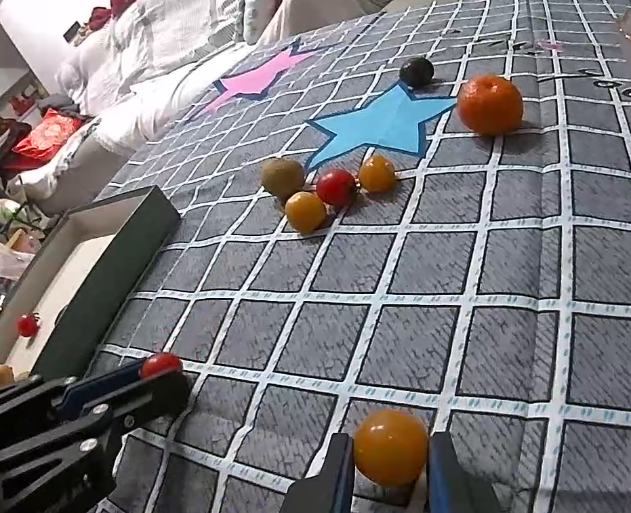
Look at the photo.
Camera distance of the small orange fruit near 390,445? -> 10.1 centimeters
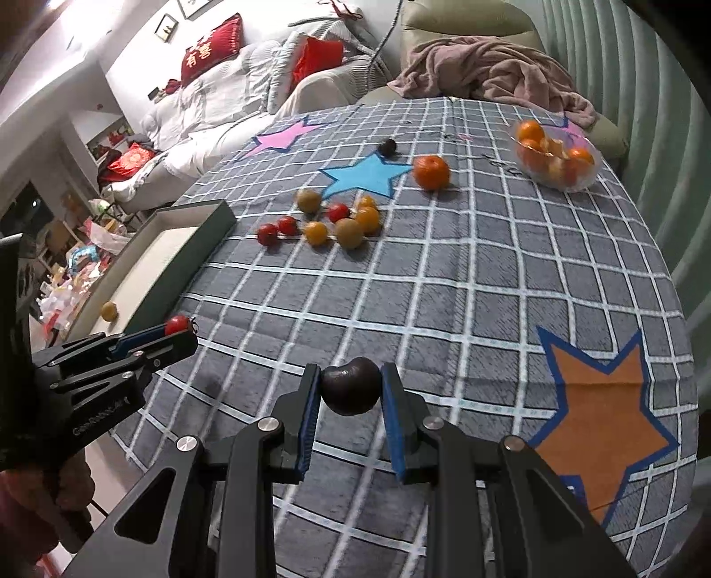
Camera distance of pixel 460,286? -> 18.1 centimeters
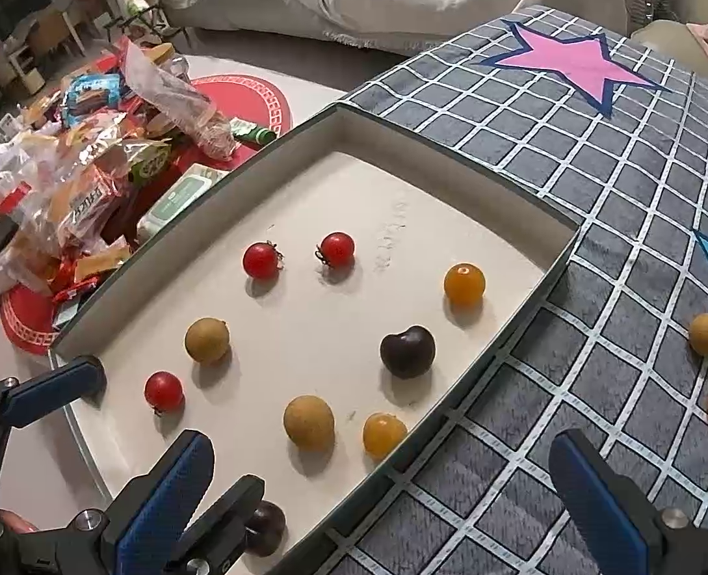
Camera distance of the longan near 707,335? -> 16.2 centimeters
